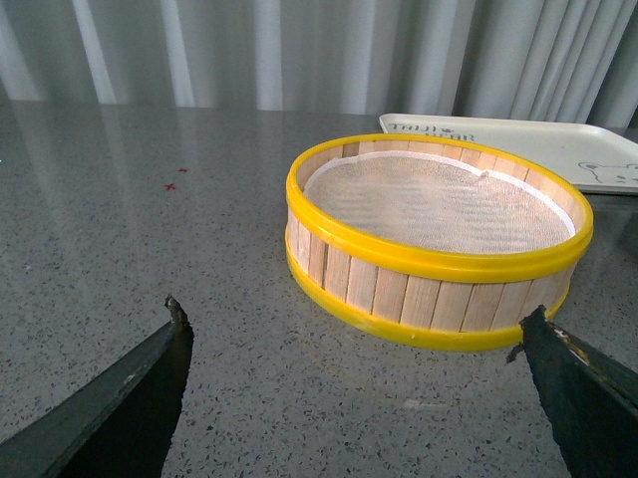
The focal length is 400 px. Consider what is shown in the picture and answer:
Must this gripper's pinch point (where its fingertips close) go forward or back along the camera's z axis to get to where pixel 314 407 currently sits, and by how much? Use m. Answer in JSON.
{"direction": "forward", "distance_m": 0.100}

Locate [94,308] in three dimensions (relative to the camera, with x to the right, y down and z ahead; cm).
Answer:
(-14.6, 4.1, 25.8)

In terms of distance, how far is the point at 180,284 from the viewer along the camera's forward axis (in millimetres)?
283

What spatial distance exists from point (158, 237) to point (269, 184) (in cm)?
14.6

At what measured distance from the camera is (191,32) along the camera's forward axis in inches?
25.22

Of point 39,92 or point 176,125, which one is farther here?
point 39,92

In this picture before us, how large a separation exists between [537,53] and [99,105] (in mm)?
767

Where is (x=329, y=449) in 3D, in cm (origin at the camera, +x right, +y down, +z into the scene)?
(0.5, 9.5, 18.3)

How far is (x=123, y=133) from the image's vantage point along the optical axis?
1.918ft

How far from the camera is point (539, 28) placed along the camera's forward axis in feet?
2.046

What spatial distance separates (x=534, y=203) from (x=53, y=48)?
0.790 m

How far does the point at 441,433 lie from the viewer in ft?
0.630

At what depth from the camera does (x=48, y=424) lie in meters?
0.063

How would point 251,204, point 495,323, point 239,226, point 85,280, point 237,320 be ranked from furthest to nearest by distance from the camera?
point 251,204 > point 239,226 > point 85,280 > point 237,320 > point 495,323

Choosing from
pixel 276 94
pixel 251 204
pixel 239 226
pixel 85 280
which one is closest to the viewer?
pixel 85 280

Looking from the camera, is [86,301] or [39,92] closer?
[86,301]

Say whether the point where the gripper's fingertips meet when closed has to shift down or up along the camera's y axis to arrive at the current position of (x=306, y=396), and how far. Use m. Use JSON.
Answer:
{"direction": "down", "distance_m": 0.058}

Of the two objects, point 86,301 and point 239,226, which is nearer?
point 86,301

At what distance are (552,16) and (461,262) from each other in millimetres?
615

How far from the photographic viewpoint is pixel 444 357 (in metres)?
0.235

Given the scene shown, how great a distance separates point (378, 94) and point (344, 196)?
0.427 meters

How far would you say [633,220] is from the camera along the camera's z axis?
407 millimetres

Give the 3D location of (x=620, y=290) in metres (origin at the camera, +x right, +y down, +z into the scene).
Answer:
(0.232, 0.035, 0.302)

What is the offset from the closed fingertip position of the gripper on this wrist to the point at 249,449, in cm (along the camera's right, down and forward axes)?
(-4.0, 7.2, 7.9)

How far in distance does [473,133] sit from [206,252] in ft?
1.669

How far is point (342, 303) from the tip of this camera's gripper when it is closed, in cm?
15.0

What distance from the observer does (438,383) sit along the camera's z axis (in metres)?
0.218
